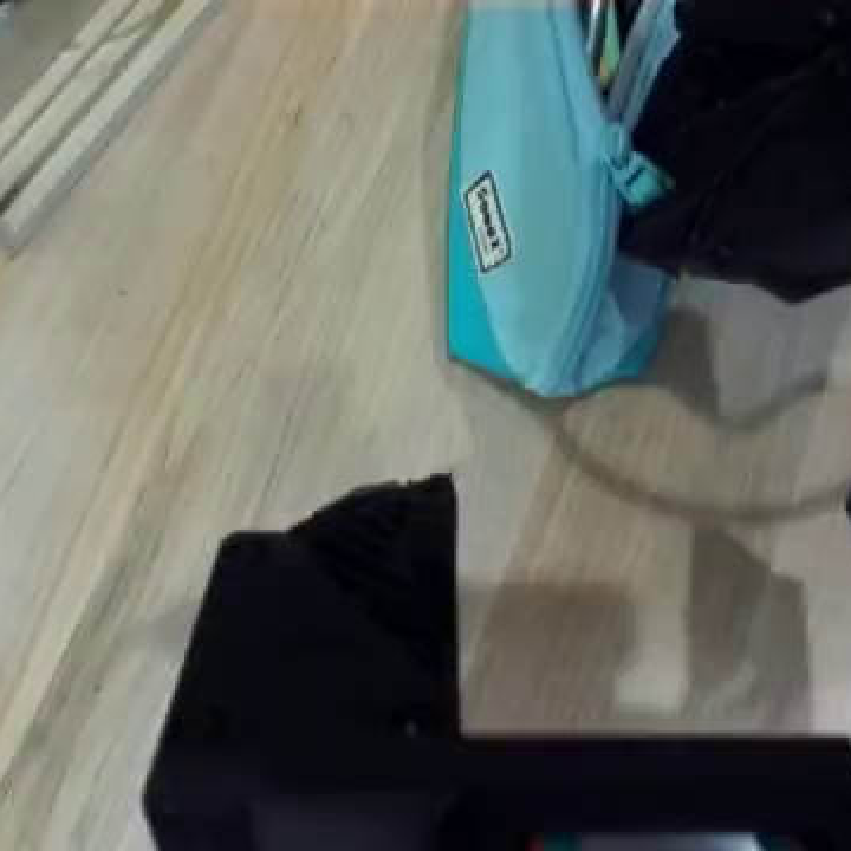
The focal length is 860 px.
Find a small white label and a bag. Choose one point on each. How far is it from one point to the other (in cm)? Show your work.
Small white label: pixel (481, 197), depth ≈ 30.4 cm
Bag: pixel (554, 303), depth ≈ 28.0 cm
Difference in the image plane ≈ 4.7 cm
Depth difference = 30.4 − 28.0 = 2.4 cm
Straight-line distance = √(difference in the image plane² + depth difference²) = √(4.7² + 2.4²) = 5.3 cm
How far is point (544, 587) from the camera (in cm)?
31.6
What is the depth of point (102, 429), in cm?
32.5
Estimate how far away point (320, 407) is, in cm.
32.9
